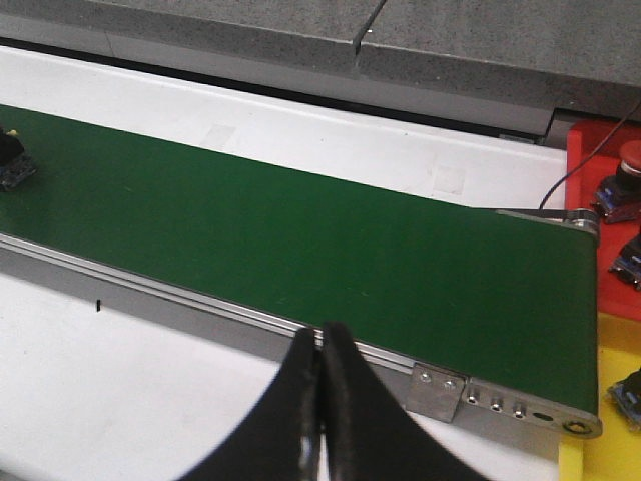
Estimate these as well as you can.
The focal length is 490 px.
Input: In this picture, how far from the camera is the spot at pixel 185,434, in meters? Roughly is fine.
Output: Close to 0.36m.
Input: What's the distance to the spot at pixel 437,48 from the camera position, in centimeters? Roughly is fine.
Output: Approximately 53cm.
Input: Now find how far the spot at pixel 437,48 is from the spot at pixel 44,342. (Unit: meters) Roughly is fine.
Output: That's roughly 0.47m.
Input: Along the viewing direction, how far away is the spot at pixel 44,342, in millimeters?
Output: The spot at pixel 44,342 sits about 419mm away.
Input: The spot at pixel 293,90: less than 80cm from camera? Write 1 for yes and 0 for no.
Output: 1
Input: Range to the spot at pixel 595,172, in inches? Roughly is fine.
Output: It's roughly 21in from the lens.
